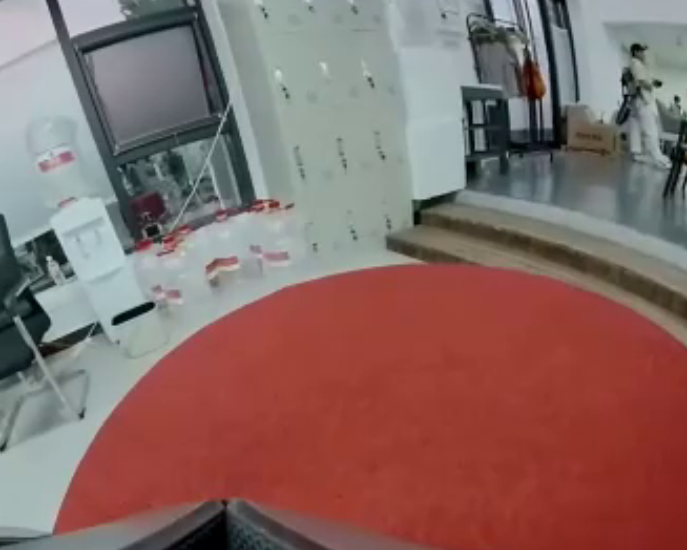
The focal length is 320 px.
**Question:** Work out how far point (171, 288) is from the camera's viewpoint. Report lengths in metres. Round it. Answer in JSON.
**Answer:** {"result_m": 1.5}

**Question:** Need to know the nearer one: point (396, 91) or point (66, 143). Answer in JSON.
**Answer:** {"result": "point (66, 143)"}

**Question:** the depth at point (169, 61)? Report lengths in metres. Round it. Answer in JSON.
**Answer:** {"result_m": 1.9}

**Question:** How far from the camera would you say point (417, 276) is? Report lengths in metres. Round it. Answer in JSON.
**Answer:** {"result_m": 0.4}

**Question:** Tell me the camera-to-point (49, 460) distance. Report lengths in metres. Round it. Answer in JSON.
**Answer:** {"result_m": 0.7}

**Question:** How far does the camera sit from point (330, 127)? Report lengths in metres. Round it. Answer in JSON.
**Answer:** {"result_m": 1.8}

